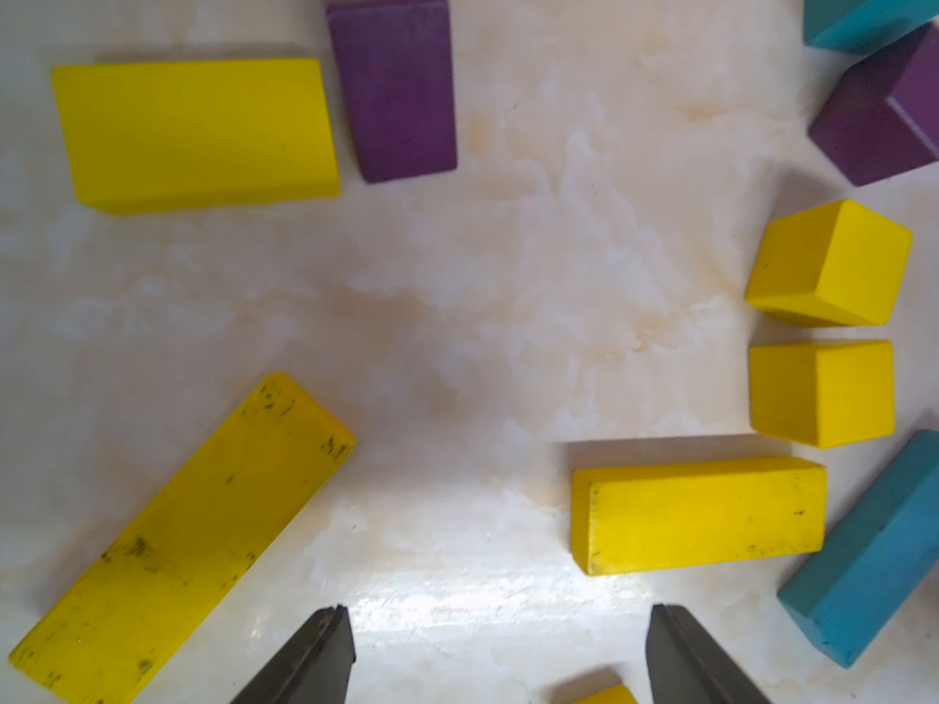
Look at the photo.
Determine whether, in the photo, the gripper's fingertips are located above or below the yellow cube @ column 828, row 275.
In the photo, the gripper's fingertips are below the yellow cube @ column 828, row 275.

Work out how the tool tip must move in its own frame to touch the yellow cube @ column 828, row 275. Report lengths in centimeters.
In the end effector's own frame, reaching the yellow cube @ column 828, row 275 takes a move of 10.1 cm to the right, 5.0 cm up and 7.6 cm forward.

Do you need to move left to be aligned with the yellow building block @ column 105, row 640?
Yes.

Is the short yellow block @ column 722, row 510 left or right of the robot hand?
Hmm, right.

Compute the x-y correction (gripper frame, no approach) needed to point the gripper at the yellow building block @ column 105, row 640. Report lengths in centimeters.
Move the gripper 9.9 cm to the left and 2.1 cm down.

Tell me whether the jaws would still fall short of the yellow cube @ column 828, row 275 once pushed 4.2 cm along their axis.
Yes.

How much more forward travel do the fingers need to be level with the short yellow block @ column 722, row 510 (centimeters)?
Looks like 5.6 cm.

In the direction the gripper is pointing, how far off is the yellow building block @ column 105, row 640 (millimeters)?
Approx. 14 mm.

